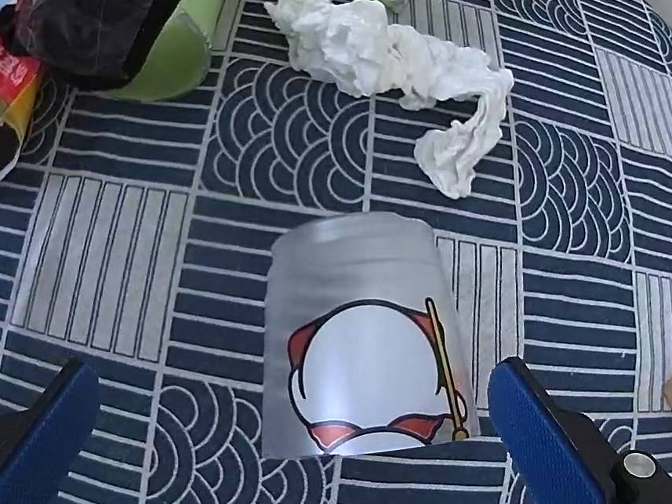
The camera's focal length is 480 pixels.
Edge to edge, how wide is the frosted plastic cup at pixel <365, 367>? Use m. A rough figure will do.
0.06
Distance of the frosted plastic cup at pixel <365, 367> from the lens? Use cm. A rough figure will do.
12
